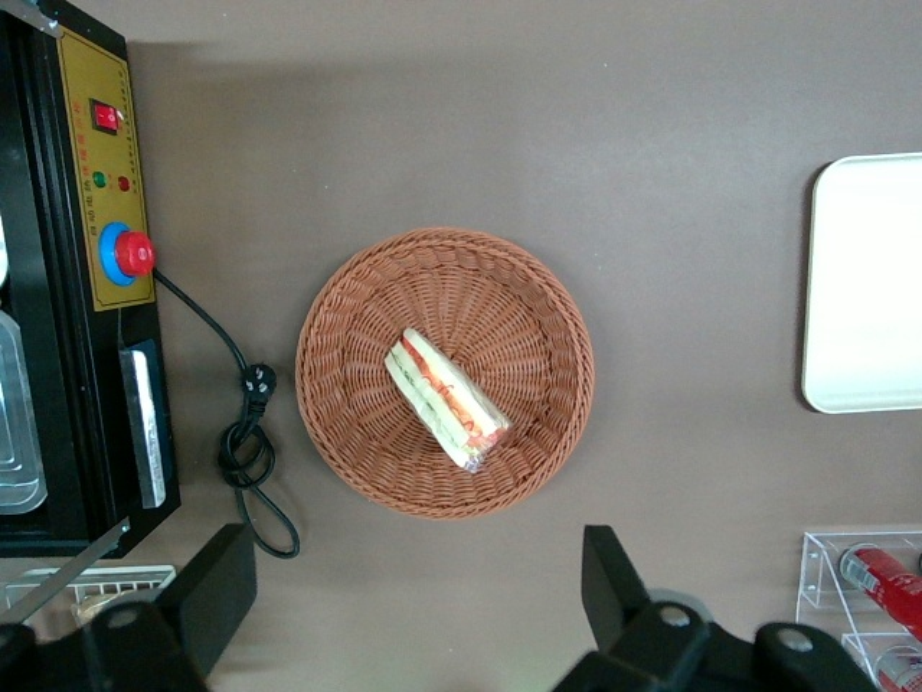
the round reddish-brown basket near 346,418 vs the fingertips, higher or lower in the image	Higher
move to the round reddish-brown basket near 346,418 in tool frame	Left: 0.110 m / down: 0.087 m / forward: 0.419 m
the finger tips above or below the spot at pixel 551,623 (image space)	Above
